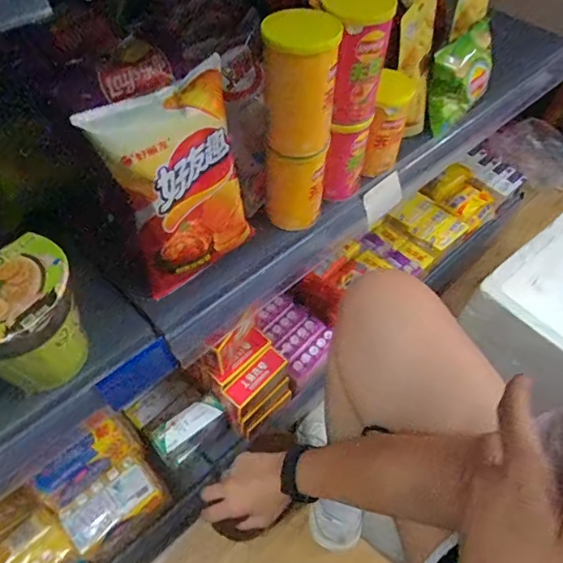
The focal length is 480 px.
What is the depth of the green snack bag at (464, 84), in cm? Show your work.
Endpoints: (487, 18), (433, 136)
Real span ≈ 18.6 cm
Span in pixels = sqrt((487 - 433)^2 + (136 - 18)^2) = 130 px
Depth = focal length * real span / span in pixels = 480 * 18.6 / 130 = 68.7 cm
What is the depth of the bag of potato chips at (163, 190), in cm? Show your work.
Endpoints: (79, 112), (166, 295)
Real span ≈ 19.5 cm
Span in pixels = sqrt((166 - 79)^2 + (295 - 112)^2) = 203 px
Depth = focal length * real span / span in pixels = 480 * 19.5 / 203 = 46.1 cm
